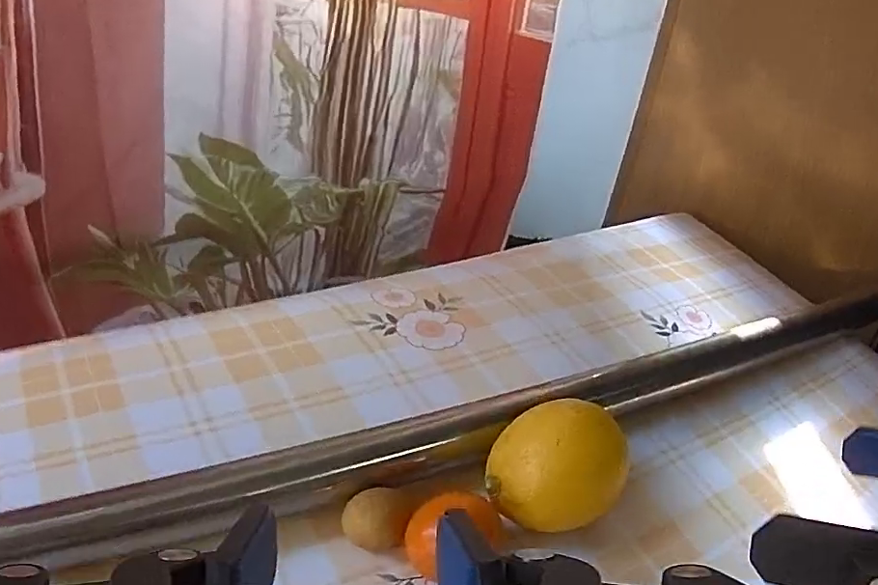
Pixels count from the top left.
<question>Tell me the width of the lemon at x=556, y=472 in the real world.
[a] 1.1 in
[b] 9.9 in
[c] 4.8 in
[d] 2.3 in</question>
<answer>[d] 2.3 in</answer>
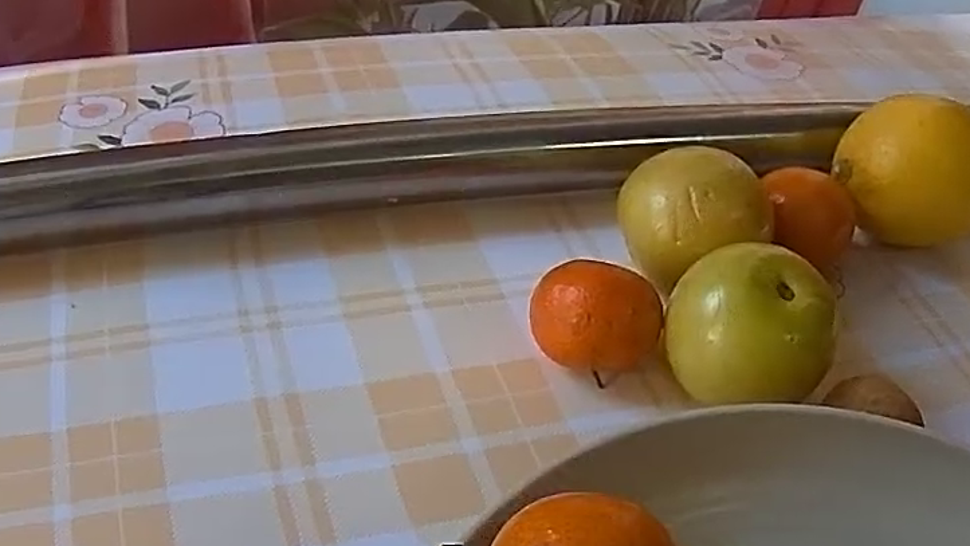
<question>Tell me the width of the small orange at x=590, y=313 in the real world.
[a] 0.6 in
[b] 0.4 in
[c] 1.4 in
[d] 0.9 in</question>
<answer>[c] 1.4 in</answer>
